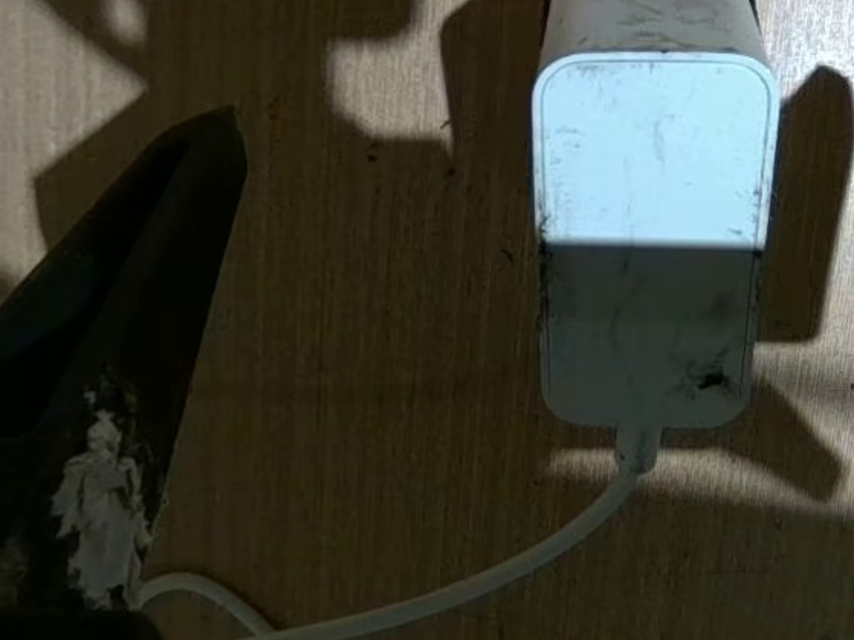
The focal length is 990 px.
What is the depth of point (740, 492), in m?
0.185
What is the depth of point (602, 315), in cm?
12.4
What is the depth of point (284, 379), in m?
0.185
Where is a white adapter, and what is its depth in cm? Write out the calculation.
Position in the image: (656, 104)
Edges: (533, 187), (770, 187)
Size in pixels = 770 - 533 = 237 px
Physical size ≈ 2.8 cm
Depth = focal length × physical size / size in pixels = 990 × 2.8 / 237 = 11.7 cm
